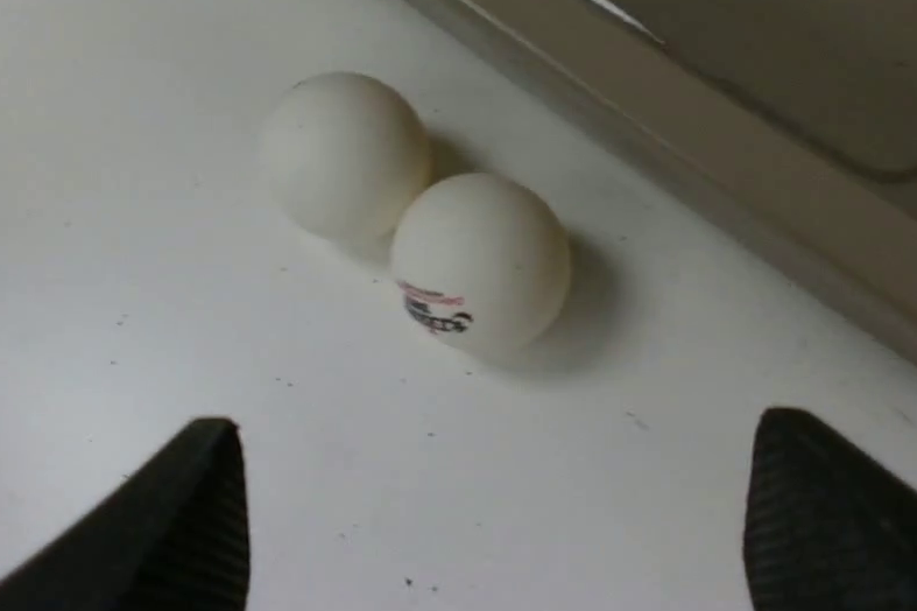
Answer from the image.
Cropping slivers off the image's upper edge, which object is lost sooner, the logo ball seen at column 480, row 264 or the plain ball seen at column 344, row 154?
Answer: The plain ball
A scanner reads this picture one horizontal line at a time, beginning with the bottom line. Which of the plain ball seen at column 344, row 154 or the logo ball seen at column 480, row 264 does it reach first?
Answer: The logo ball
